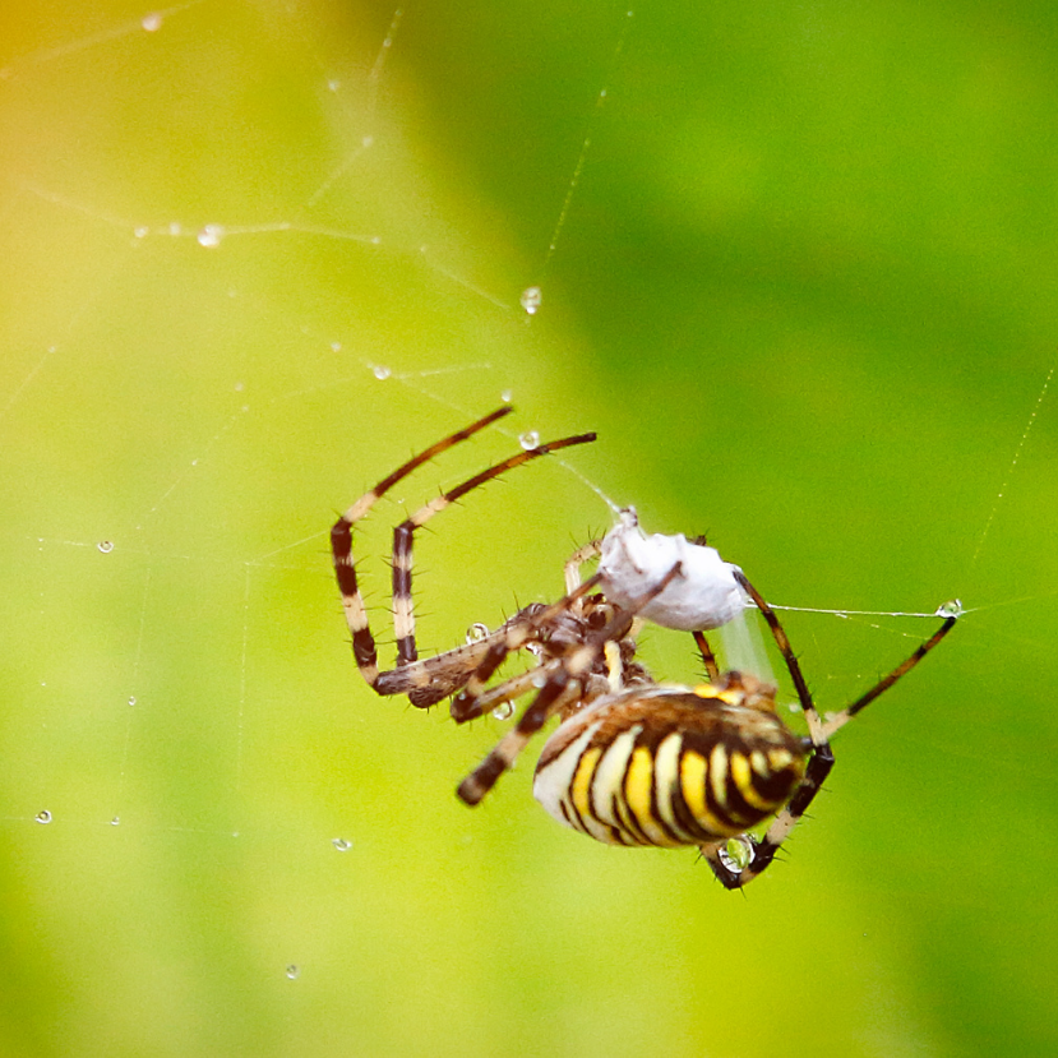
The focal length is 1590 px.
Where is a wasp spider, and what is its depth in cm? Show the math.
Pixel: (611, 698)
Endpoints: (331, 535), (811, 795)
Size in the image = √((811 − 331)² + (795 − 535)²) = 546 px
Actual size ≈ 2.2 cm
Distance = focal length × actual size / size in the image = 1590 × 2.2 / 546 = 6.4 cm
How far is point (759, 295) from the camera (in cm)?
8.1
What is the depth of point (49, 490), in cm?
9.0
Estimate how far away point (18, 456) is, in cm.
9.0
